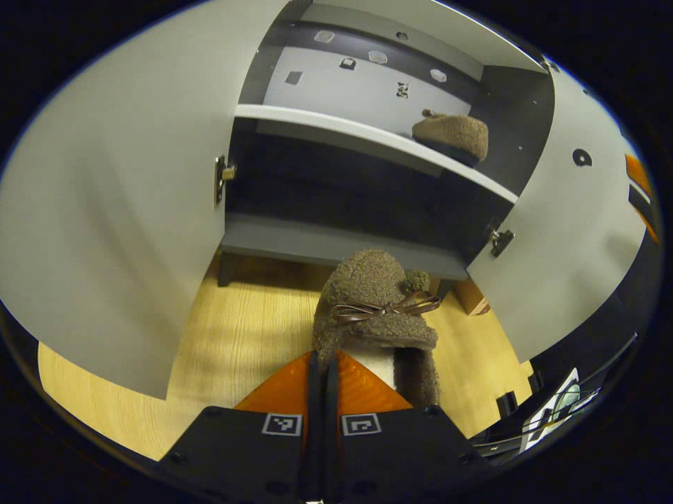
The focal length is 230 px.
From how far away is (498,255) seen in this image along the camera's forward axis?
33.8 cm

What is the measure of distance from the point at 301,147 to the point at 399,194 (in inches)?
11.44

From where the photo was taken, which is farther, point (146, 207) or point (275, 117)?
point (275, 117)

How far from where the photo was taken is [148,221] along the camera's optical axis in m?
0.105

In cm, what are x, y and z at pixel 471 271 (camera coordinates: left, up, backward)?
(-27.6, -4.3, -39.7)

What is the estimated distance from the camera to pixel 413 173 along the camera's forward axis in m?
0.538

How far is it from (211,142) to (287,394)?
9.14 inches

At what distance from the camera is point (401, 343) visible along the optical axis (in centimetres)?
12.5

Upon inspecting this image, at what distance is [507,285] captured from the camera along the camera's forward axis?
1.004ft

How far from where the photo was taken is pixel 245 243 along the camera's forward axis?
297 mm

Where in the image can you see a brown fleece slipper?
(375, 315)

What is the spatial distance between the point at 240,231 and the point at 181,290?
16.1 centimetres

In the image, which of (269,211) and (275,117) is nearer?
(275,117)

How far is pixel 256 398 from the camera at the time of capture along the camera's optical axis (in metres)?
0.076

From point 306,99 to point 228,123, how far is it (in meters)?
0.316

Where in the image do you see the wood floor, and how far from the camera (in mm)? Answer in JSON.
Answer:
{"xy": [238, 329], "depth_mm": 315}

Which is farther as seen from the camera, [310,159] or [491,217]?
[310,159]

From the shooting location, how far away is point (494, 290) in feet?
1.085

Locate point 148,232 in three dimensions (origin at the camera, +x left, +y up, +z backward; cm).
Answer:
(12.1, 1.5, -10.7)
